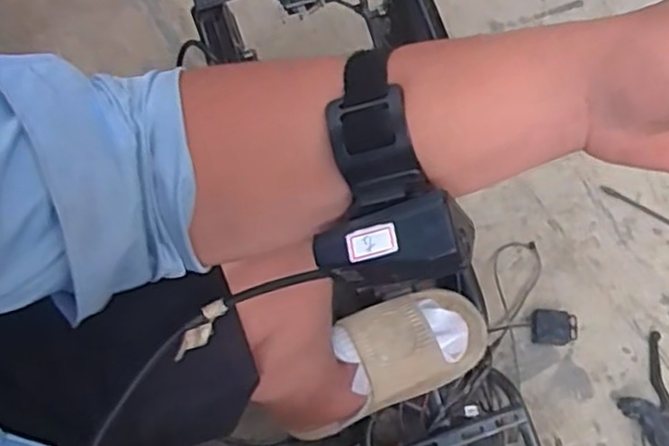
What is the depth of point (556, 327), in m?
0.980
